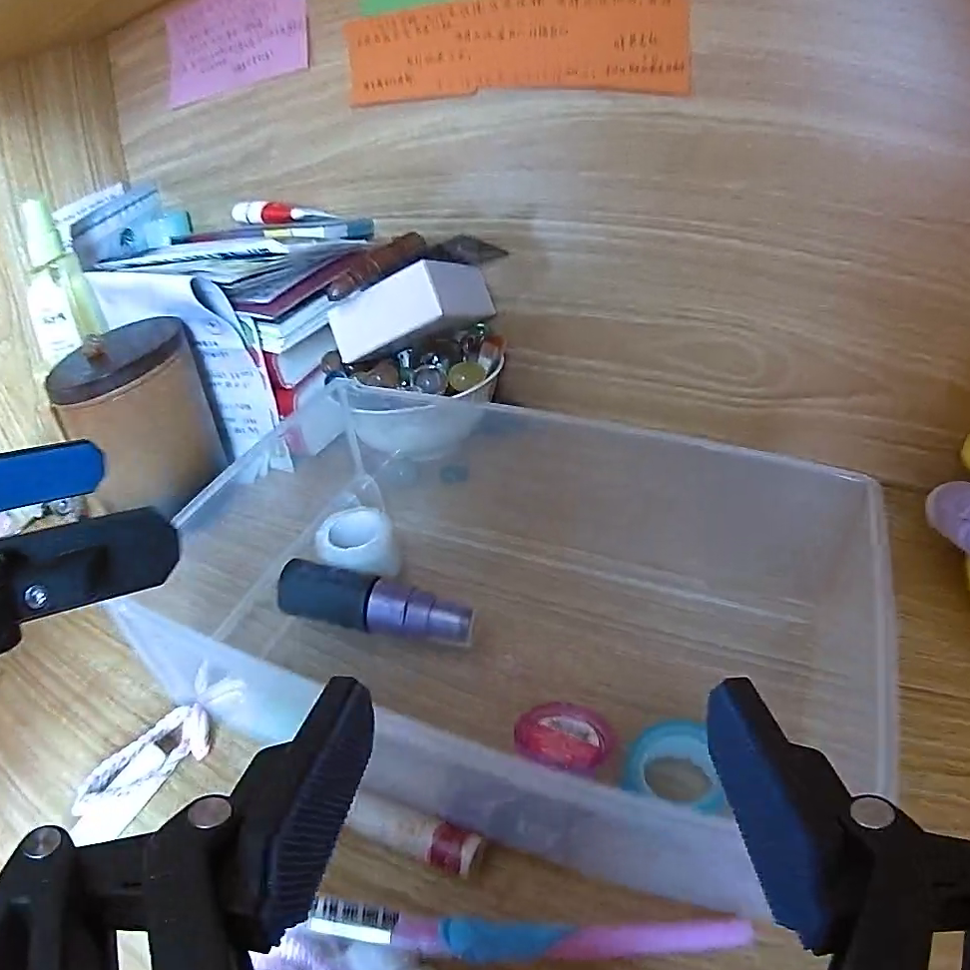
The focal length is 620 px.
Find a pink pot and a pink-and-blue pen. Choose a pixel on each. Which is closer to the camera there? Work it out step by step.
Pink pot: at (566, 740), depth ≈ 20.8 cm
Pink-and-blue pen: at (549, 938), depth ≈ 14.8 cm
Comparison: 14.8 < 20.8
Closer: pink-and-blue pen
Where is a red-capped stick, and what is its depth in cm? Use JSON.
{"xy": [424, 836], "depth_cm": 18.5}
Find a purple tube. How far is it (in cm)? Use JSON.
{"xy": [374, 609], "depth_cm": 24.6}
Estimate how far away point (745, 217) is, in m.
0.282
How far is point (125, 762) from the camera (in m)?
0.214
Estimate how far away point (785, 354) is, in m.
0.321
